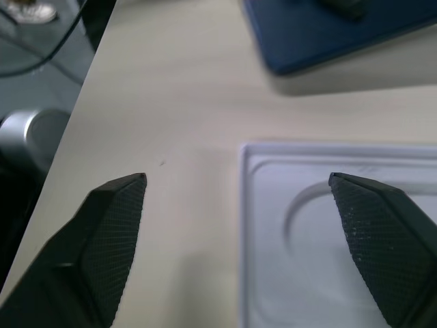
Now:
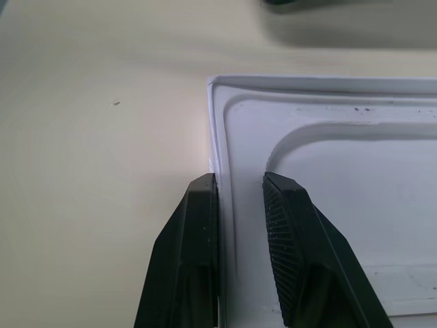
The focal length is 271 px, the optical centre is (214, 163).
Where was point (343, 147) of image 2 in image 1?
hidden
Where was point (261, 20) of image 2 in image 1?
[274, 84]
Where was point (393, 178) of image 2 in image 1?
hidden
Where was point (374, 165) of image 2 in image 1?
hidden
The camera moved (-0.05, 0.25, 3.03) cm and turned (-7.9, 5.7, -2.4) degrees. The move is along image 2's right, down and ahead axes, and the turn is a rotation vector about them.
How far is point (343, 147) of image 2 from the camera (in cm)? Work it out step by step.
Same point in image 1: hidden, so can't triangulate
Depth by eye ≈ 11.2 cm
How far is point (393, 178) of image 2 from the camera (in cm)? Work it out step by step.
Same point in image 1: hidden, so can't triangulate
Depth by eye ≈ 11.0 cm
